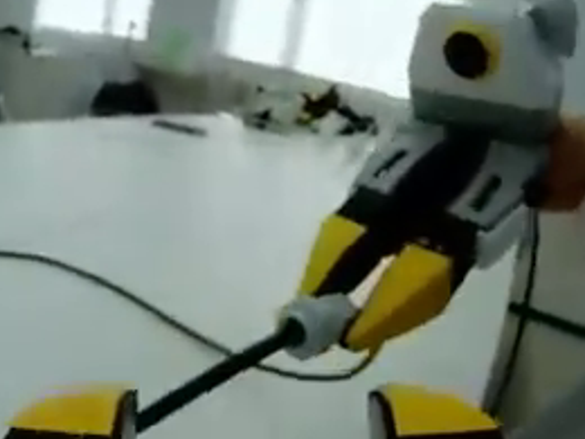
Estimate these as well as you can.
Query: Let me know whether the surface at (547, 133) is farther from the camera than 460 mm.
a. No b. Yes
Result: a. No
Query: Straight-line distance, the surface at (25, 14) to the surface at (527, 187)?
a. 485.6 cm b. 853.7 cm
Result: a. 485.6 cm
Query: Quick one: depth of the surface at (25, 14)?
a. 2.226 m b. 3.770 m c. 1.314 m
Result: b. 3.770 m
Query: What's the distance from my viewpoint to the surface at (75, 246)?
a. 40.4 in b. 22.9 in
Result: b. 22.9 in
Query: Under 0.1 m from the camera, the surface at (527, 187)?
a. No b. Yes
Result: a. No
